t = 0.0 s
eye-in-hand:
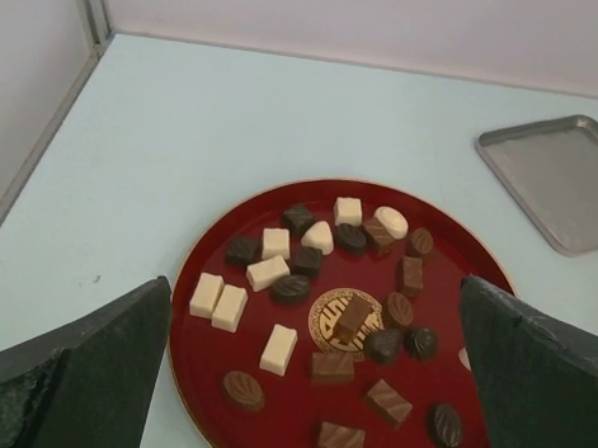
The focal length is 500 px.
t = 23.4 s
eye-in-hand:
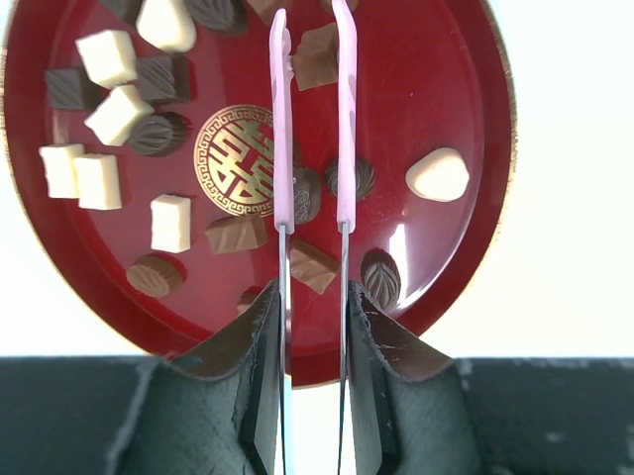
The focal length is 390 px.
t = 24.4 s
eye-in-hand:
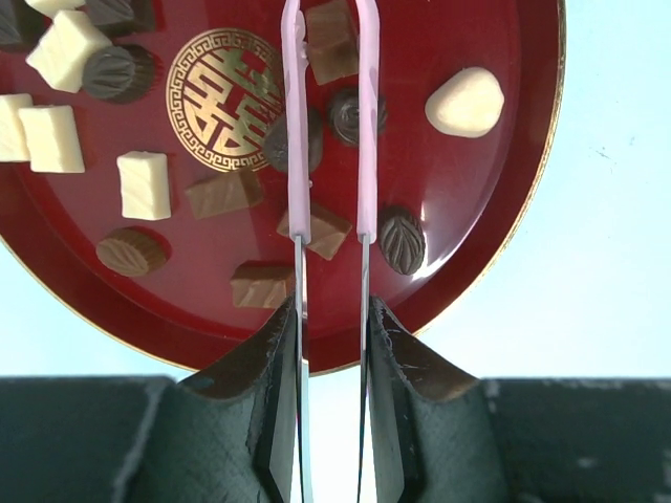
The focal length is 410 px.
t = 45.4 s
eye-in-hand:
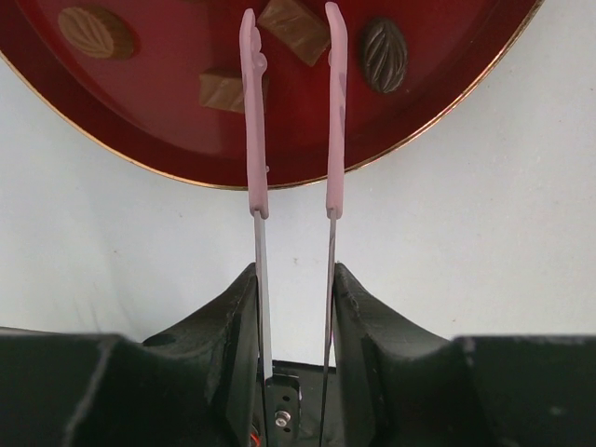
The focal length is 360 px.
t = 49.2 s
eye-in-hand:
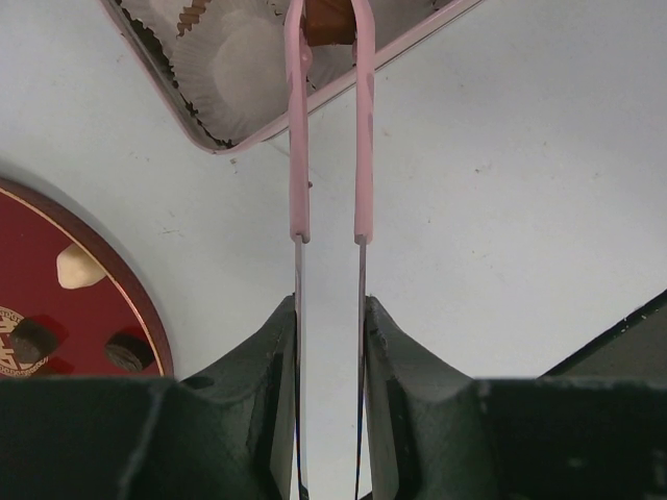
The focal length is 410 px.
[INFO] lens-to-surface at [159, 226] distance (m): 0.273
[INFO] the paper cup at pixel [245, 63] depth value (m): 0.218
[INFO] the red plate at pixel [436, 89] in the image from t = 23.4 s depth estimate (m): 0.213
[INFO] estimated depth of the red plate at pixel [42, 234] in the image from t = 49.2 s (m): 0.284
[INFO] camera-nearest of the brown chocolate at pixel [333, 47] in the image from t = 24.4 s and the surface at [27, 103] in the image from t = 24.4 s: brown chocolate at pixel [333, 47] in the image from t = 24.4 s
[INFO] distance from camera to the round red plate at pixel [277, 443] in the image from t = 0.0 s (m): 0.364
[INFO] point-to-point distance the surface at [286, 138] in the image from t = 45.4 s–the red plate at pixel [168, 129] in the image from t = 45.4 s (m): 0.075
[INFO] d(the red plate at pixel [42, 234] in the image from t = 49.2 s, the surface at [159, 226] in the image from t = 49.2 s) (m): 0.090
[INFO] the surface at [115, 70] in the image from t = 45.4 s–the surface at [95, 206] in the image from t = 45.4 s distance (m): 0.099
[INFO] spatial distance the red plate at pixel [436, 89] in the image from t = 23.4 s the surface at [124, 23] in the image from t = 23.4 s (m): 0.185
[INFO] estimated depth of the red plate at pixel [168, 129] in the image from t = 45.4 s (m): 0.224
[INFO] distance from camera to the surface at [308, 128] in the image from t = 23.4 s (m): 0.231
